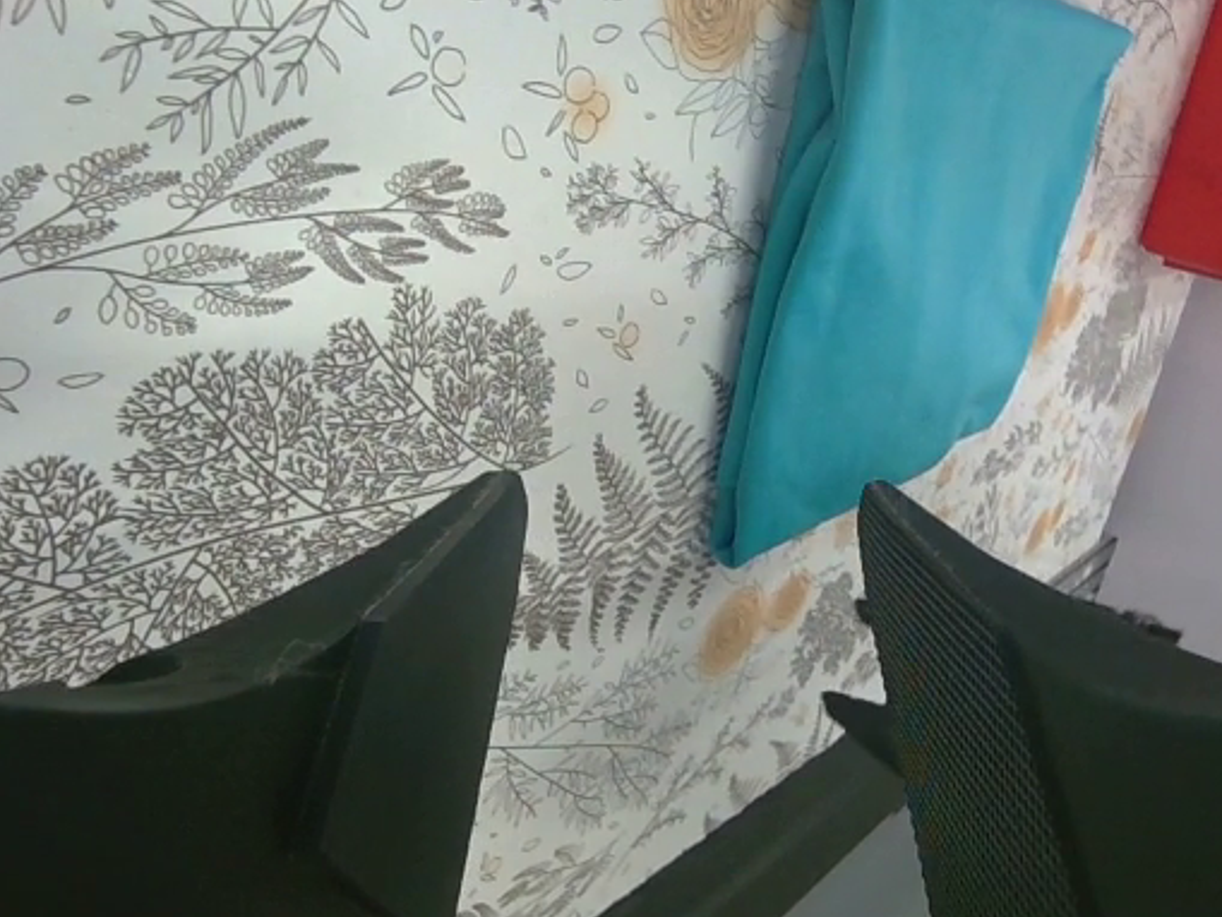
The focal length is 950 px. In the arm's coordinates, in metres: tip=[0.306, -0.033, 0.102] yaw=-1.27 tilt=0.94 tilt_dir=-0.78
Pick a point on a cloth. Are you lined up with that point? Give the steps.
Cloth: at (954, 85)
Going straight down, the gripper lands at: (368, 341)
Gap right in the image: about 0.204 m
Gap up in the image: about 0.028 m
Image right, in the arm's axes = (cos(yaw), sin(yaw)) = (cos(-1.27), sin(-1.27)) = (0.296, -0.955)
Image up, in the arm's axes = (-sin(yaw), cos(yaw)) = (0.955, 0.296)
Move = gap right * image right + gap up * image up = 0.204 * (0.296, -0.955) + 0.028 * (0.955, 0.296) = (0.087, -0.187) m
Goal = tip + move = (0.306, -0.033) + (0.087, -0.187) = (0.393, -0.220) m
Length of the move = sqrt(0.087^2 + (-0.187)^2) = 0.206 m
Lined up (within 0.02 m)? 0.206 >= 0.02, so no
